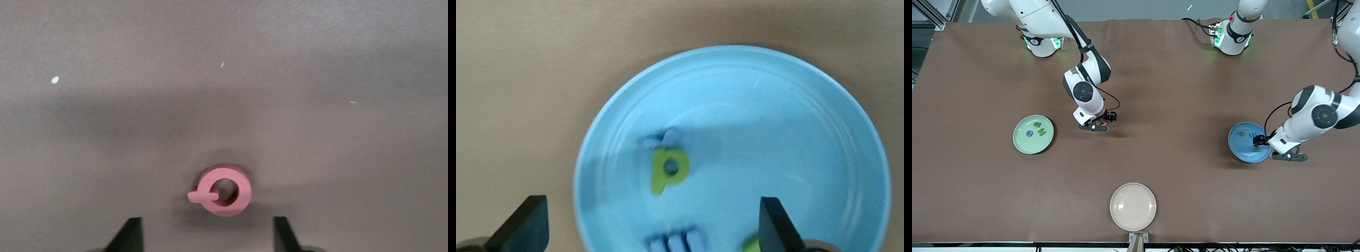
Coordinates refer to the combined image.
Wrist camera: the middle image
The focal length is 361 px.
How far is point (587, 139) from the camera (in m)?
0.226
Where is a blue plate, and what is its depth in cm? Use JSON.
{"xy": [794, 132], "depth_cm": 24.1}
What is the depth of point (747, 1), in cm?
23.4
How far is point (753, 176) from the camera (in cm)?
24.9
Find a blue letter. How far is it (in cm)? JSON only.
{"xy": [675, 244], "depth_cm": 25.4}
